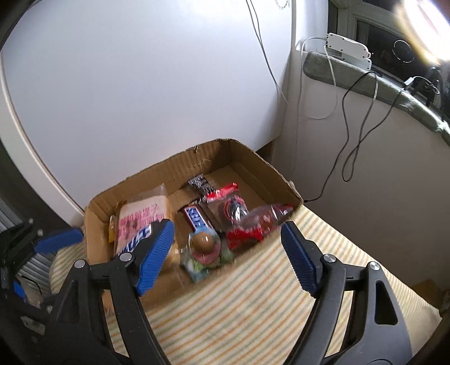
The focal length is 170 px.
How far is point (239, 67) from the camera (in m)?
0.316
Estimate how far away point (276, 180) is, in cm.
21.9
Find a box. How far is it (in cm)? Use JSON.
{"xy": [225, 161], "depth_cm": 30.5}
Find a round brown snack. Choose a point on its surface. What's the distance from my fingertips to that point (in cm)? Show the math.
Where the fingertips would meet: pixel (227, 225), depth ≈ 12.9 cm
Round brown snack: pixel (202, 242), depth ≈ 19.3 cm
Ahead = object depth - fingertip depth = 19.3 - 12.9 = 6.4 cm
Right of the fingertips ≈ -2.9 cm
Down from the fingertips ≈ 4.1 cm
Distance = sqrt(ahead^2 + right^2 + down^2) = sqrt(6.4^2 + (-2.9)^2 + 4.1^2) = 8.1 cm
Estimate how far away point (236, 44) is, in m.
0.271
